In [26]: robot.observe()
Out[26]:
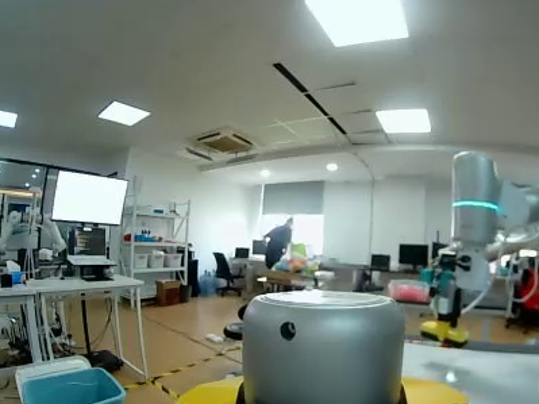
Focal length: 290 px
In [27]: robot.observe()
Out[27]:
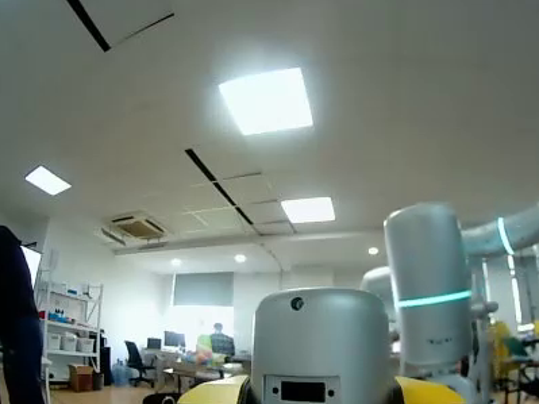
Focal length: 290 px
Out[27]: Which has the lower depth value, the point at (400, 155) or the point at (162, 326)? point at (400, 155)
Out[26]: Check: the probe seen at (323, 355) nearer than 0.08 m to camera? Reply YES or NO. YES
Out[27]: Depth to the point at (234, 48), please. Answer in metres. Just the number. 1.69
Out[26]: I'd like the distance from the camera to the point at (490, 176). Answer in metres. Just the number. 0.44
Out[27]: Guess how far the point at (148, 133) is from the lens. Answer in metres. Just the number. 2.39
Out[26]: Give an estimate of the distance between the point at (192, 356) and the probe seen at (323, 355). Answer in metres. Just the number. 2.64
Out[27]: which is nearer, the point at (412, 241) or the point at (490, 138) point at (412, 241)
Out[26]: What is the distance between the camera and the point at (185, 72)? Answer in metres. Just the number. 2.58
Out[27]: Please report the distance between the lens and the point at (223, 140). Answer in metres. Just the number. 2.52
